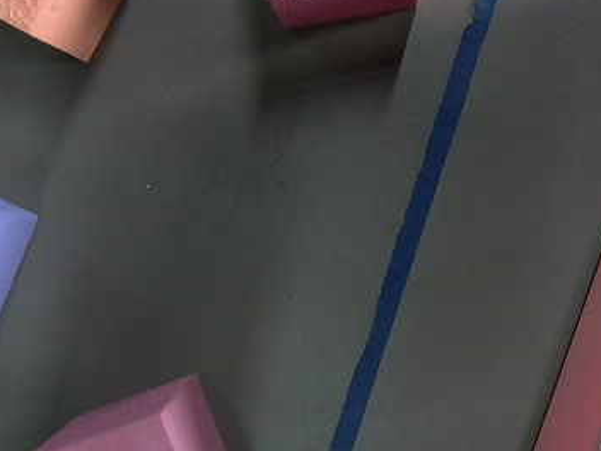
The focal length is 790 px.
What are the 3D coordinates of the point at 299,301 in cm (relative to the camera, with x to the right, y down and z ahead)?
(0.0, 3.4, 35.9)

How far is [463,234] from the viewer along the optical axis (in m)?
0.35

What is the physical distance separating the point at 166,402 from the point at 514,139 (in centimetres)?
18.6

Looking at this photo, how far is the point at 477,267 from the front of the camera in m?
0.35

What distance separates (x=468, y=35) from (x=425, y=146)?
0.05 meters

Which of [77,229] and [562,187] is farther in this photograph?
[77,229]

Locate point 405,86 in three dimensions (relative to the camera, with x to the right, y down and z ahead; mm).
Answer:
(47, -62, 349)

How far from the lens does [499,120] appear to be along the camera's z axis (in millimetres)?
346

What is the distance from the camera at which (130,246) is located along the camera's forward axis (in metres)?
0.36

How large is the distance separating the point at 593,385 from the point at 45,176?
9.86 inches

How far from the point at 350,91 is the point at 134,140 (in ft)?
0.33

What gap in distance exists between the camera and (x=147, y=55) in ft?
1.18

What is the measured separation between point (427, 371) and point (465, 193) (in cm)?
8.2

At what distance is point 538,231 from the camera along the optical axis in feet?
1.14

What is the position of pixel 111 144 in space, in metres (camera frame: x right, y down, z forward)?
(-0.084, -0.036, 0.363)

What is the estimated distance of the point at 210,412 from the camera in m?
0.36

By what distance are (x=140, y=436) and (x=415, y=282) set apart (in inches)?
5.20

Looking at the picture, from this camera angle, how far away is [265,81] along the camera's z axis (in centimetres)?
35.5

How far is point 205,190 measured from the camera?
14.19 inches
